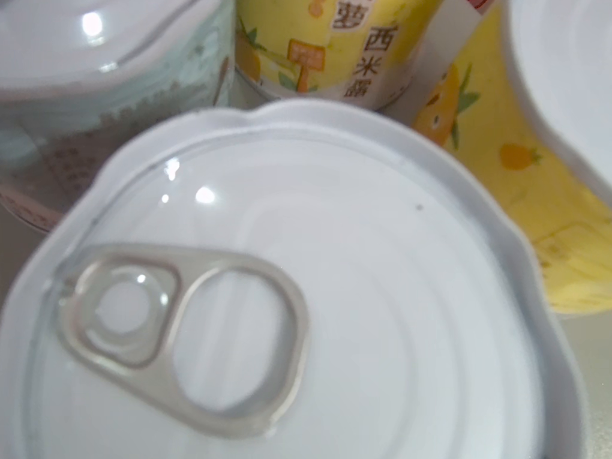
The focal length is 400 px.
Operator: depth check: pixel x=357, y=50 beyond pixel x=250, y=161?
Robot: yes
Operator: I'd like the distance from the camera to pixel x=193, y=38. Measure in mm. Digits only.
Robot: 71
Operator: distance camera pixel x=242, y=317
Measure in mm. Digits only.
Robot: 56
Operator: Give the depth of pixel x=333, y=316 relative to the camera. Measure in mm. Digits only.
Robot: 59
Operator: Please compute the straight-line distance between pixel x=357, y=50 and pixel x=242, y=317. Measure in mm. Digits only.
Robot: 84
